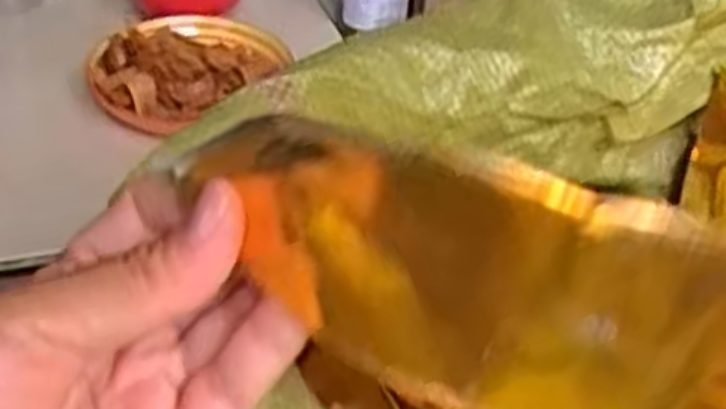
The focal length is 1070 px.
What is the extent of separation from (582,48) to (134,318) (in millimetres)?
293

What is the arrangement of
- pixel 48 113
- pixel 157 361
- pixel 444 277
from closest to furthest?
pixel 444 277 → pixel 157 361 → pixel 48 113

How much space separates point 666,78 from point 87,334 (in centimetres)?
35.5

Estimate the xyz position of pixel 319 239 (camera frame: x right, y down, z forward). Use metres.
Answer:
(-0.010, 0.008, 0.243)

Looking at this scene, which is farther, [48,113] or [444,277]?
[48,113]

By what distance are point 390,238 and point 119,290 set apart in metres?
0.066

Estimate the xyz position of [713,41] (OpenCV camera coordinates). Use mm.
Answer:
(167, -79, 531)

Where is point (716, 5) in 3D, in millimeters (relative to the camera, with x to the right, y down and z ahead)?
(162, -93, 512)

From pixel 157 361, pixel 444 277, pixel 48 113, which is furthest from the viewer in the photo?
pixel 48 113

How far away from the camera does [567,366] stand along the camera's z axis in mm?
233

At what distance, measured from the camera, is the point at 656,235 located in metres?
0.210

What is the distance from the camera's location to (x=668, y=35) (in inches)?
19.36

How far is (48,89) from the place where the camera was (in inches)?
43.84

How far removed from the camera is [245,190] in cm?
25.6

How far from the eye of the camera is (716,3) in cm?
51.2

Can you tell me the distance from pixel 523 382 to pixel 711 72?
0.348 meters

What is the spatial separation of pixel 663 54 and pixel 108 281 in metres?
0.323

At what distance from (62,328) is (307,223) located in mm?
62

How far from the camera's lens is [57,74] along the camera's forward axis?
110.6 cm

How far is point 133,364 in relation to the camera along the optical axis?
0.906 feet

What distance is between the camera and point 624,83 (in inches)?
19.32
